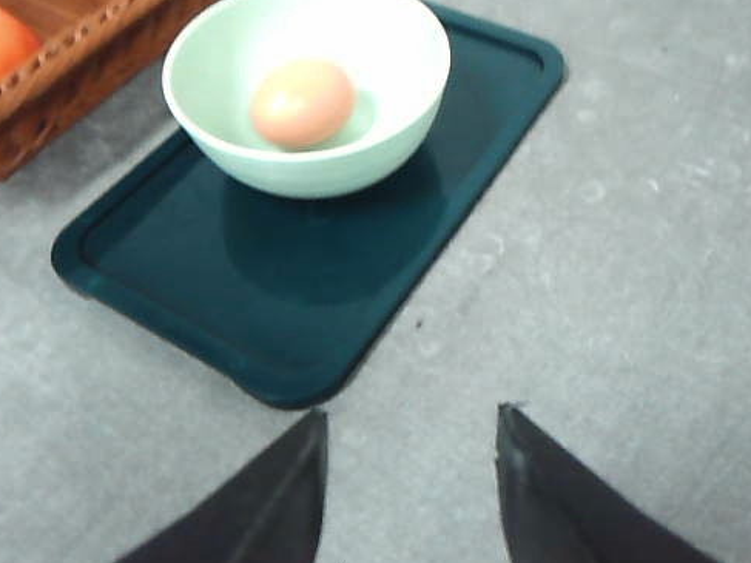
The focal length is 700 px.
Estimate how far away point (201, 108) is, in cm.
33.5
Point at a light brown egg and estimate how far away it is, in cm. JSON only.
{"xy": [301, 105], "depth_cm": 34.4}
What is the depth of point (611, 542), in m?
0.080
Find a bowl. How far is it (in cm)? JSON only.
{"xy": [360, 23], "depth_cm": 37.0}
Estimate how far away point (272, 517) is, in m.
0.087
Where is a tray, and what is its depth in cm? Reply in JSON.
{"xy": [278, 287], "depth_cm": 32.4}
